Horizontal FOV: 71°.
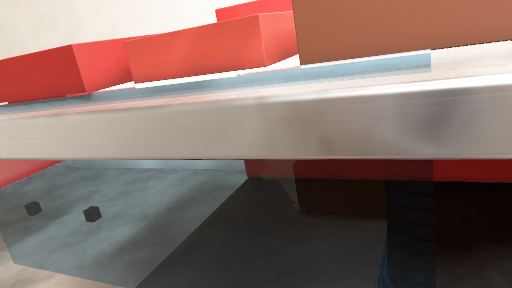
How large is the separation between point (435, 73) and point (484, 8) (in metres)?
0.100

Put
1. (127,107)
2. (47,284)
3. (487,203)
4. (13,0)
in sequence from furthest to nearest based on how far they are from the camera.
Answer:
1. (13,0)
2. (47,284)
3. (487,203)
4. (127,107)

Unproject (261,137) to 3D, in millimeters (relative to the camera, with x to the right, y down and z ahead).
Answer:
(6, -8, 421)

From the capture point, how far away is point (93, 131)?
53.9cm

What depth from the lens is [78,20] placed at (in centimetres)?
299.6

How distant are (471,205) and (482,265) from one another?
1.295ft

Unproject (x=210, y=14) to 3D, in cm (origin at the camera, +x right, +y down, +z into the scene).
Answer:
(-31.6, -89.8, 248.0)

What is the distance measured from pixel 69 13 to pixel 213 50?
9.851ft

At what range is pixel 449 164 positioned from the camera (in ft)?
5.443

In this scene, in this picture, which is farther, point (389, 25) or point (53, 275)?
point (53, 275)

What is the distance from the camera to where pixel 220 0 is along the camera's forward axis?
2.414m

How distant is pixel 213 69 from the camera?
0.601 m

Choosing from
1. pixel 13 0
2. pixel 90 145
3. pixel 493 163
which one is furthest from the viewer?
pixel 13 0

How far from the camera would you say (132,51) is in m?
0.659

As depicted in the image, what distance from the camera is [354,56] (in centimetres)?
45.2

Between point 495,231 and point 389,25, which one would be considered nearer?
point 389,25

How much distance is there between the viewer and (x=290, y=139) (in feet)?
1.332

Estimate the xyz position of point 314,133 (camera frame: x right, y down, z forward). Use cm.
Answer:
(6.4, -1.2, 39.1)

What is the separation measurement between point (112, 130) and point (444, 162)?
1582 mm

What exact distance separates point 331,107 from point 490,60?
17.4 centimetres

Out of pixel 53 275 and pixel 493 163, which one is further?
pixel 53 275

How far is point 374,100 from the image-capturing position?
0.353m

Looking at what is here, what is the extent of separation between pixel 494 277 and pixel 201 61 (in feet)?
3.568
